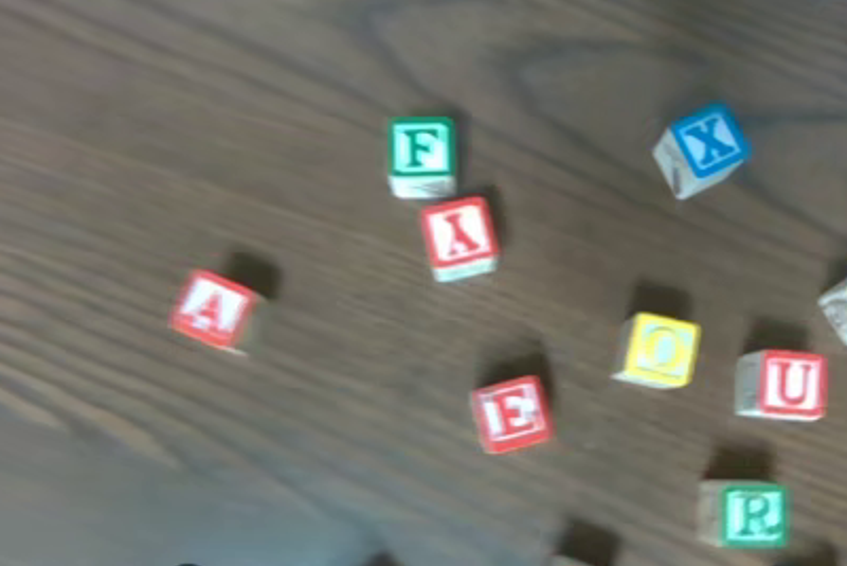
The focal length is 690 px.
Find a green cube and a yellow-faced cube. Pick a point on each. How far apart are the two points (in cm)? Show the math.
Green cube: at (422, 140), depth ≈ 32.7 cm
Yellow-faced cube: at (657, 355), depth ≈ 31.9 cm
Offset across the image ≈ 15.0 cm
Depth offset = 32.7 - 31.9 = 0.8 cm
Distance = sqrt(offset across the image^2 + depth offset^2) = sqrt(15.0^2 + 0.8^2) = 15.0 cm
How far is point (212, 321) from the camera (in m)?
0.318
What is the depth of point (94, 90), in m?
0.360
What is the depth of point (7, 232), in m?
0.352
